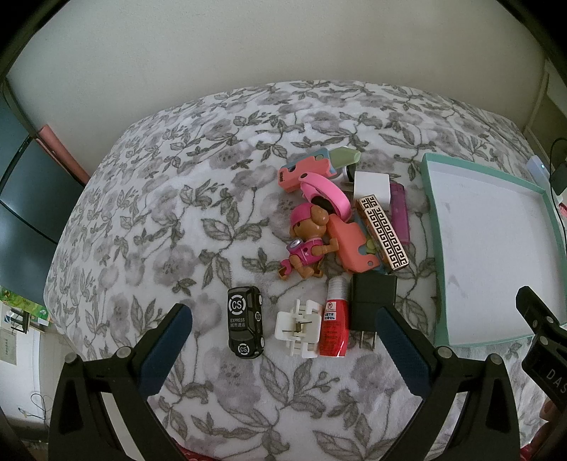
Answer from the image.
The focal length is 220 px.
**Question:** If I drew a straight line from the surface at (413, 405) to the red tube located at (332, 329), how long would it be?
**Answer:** 12.2 centimetres

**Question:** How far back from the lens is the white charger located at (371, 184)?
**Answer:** 22.2 centimetres

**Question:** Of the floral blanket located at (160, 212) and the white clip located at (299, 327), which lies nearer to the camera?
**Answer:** the white clip

